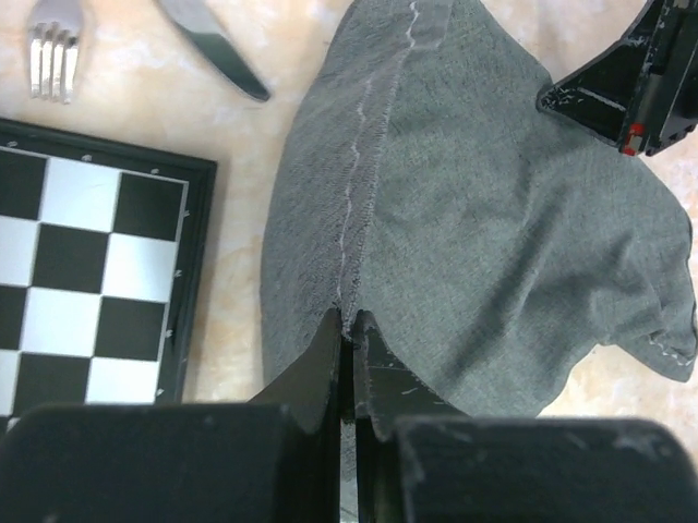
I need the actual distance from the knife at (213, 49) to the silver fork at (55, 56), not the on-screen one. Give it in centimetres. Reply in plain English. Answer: ~8.7 cm
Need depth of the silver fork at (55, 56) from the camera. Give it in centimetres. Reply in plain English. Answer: It's 26.2 cm away.
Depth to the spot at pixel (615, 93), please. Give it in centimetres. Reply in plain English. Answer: Its depth is about 30.4 cm.
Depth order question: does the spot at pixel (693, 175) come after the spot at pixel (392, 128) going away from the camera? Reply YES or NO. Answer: YES
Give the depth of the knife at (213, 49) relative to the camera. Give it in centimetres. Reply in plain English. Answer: Estimated at 28.8 cm.
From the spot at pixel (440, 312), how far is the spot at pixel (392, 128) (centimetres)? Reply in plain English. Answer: They're about 13.4 cm apart.
